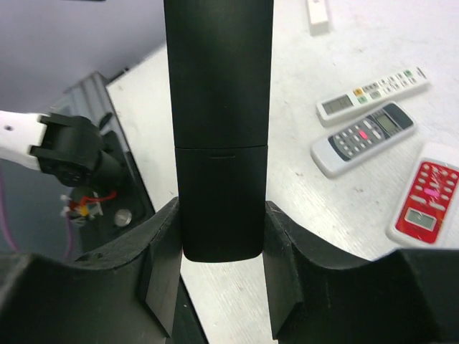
Operator: Image question: is the white remote control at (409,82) up or down from the red-faced white remote?
Robot: up
Operator: Left or right: in which direction does the white remote control need to move to be horizontally centred, with the camera kept still?
Robot: left
Operator: To be horizontally centred in the wrist-camera photo, does the red-faced white remote need to move right or left?
Robot: left
